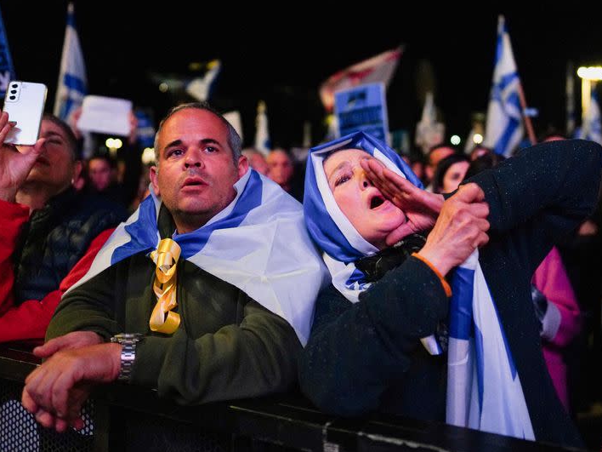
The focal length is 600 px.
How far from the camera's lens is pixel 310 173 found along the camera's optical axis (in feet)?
7.68

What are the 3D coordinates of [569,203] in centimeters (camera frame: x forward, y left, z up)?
(193, -87, 7)

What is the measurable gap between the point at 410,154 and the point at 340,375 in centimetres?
878

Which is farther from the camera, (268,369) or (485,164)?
(485,164)

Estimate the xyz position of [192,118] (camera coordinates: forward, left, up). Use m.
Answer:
(2.61, 0.47, 0.47)

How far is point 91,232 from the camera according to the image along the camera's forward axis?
2871mm

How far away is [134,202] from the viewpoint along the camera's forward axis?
6.55m

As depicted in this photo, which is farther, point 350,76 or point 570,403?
point 350,76

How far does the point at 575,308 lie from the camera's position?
10.8ft

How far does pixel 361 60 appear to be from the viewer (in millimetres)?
23441

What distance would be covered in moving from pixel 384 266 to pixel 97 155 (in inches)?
282

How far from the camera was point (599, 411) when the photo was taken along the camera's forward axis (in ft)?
17.7

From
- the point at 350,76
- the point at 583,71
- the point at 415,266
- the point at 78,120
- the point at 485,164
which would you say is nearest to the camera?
the point at 415,266

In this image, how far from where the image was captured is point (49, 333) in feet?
7.43

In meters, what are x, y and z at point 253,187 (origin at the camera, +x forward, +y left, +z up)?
(2.52, 0.20, 0.16)

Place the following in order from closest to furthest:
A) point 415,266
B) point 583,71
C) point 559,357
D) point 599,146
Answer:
point 415,266 → point 599,146 → point 559,357 → point 583,71

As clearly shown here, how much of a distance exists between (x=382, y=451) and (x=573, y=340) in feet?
7.96

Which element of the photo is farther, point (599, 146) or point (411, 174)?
point (411, 174)

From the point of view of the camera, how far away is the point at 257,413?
1.50m

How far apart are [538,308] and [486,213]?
1.51 m

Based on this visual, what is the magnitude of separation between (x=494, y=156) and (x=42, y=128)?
9.79 feet

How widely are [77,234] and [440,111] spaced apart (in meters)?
35.5

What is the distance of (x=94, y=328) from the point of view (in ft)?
7.23
